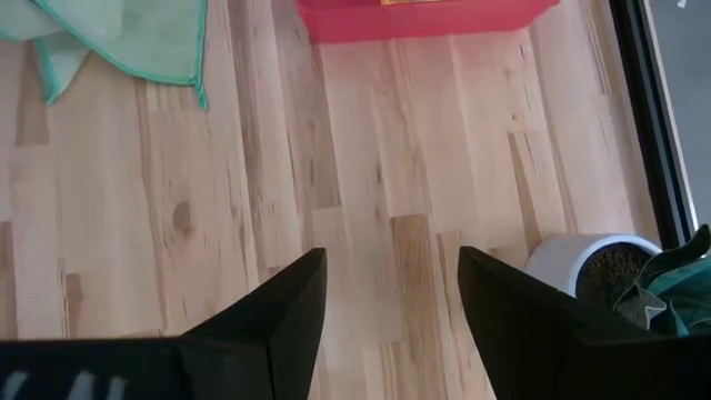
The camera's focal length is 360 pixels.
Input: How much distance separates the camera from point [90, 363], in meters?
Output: Approx. 0.035 meters
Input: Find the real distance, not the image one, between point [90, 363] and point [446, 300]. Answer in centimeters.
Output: Approx. 34.3 centimeters
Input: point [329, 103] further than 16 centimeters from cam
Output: Yes
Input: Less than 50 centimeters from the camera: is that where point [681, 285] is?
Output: Yes
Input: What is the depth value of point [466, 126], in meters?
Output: Approx. 0.368 meters
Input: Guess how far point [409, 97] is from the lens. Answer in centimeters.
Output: Approx. 36.8 centimeters
